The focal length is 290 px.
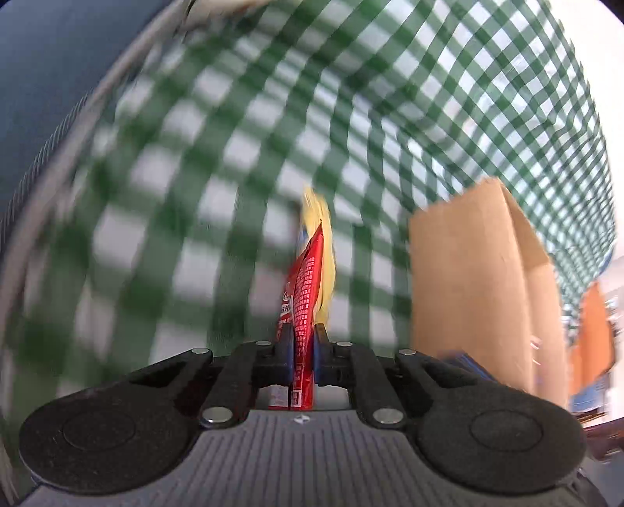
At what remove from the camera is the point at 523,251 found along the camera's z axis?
36.2cm

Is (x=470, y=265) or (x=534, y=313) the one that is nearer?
(x=470, y=265)

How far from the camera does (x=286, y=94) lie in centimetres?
29.6

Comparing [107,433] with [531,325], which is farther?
[531,325]

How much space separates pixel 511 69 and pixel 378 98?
0.880 feet

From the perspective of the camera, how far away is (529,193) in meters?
0.529

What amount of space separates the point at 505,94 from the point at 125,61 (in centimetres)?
55.7

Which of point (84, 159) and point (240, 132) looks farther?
point (240, 132)

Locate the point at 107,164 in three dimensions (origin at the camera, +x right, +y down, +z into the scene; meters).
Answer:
(-0.135, -0.066, 0.157)

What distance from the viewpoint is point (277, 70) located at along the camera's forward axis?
0.998 feet

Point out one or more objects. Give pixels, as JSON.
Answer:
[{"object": "yellow packet", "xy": [326, 249]}, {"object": "red snack packet", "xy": [306, 288]}]

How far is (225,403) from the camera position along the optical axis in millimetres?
65

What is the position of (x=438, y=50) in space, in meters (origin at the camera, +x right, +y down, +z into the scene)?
(0.196, -0.307, 0.306)

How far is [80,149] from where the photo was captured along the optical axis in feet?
0.454

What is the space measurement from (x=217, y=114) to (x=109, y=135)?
0.101 m

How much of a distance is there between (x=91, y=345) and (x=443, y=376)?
0.157 m

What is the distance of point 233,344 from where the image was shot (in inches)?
7.12

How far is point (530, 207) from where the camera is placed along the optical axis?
1.806 feet
